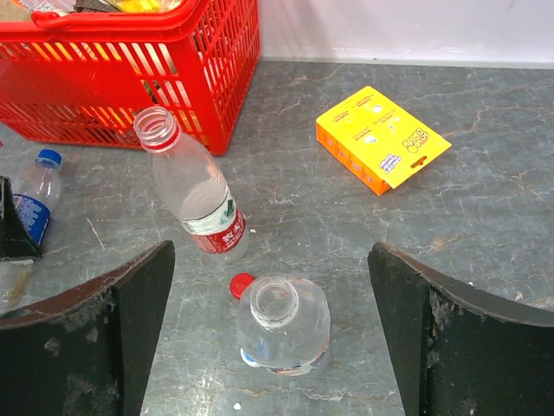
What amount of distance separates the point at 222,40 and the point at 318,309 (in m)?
0.35

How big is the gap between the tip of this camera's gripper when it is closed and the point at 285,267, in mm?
275

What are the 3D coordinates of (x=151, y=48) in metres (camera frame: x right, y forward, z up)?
(-0.127, 0.344, 0.165)

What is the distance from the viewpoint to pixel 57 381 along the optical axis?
6.9 centimetres

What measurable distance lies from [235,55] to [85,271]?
367 mm

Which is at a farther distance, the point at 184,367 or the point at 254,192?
the point at 254,192

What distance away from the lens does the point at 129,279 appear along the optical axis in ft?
0.34

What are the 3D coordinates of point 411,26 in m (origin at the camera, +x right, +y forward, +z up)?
(0.222, 0.549, 0.298)

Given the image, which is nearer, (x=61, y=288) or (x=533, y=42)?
(x=61, y=288)

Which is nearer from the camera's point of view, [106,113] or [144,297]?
[144,297]

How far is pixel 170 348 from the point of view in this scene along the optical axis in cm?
38.7

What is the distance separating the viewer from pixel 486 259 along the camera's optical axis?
391 millimetres

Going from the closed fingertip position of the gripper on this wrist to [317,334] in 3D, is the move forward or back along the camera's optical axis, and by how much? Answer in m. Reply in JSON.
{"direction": "forward", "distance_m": 0.086}

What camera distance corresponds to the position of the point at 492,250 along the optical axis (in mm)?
396

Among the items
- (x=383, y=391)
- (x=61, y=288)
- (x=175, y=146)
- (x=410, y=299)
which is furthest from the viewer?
(x=61, y=288)

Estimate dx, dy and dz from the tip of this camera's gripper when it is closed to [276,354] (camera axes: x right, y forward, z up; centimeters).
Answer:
(0.3, 8.0, -8.1)

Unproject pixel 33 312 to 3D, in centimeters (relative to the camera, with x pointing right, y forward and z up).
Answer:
(-5.6, 7.8, -2.4)

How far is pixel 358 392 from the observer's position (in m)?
0.34

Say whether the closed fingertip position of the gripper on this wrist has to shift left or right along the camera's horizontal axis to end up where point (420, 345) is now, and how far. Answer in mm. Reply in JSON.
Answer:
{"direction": "right", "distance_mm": 44}

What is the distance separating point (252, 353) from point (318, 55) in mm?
552

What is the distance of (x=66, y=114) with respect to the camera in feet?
1.61

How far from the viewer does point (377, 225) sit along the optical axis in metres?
0.43

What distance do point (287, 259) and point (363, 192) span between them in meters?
0.14

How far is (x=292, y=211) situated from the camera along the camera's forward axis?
45.9 cm

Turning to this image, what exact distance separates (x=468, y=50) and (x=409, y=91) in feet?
0.43

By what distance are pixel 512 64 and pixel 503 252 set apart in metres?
0.34

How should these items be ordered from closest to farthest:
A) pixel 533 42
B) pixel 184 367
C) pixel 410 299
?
1. pixel 410 299
2. pixel 184 367
3. pixel 533 42
